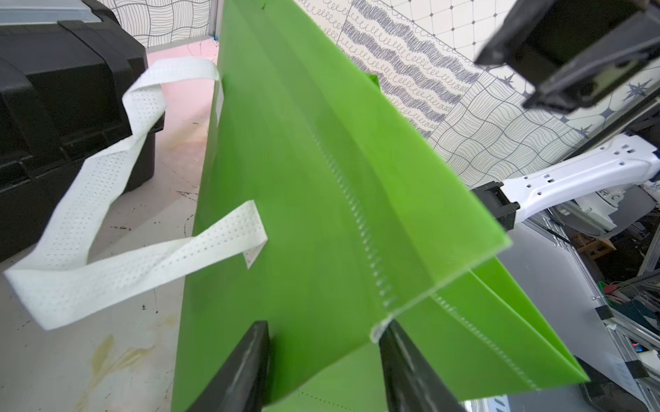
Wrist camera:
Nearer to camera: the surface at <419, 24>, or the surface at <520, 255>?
the surface at <419, 24>
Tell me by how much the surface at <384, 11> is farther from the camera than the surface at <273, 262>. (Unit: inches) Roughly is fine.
18 inches
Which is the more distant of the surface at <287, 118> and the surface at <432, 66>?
the surface at <432, 66>
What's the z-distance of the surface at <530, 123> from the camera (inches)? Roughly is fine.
24 inches
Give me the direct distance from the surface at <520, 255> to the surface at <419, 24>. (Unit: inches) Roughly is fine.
24 inches
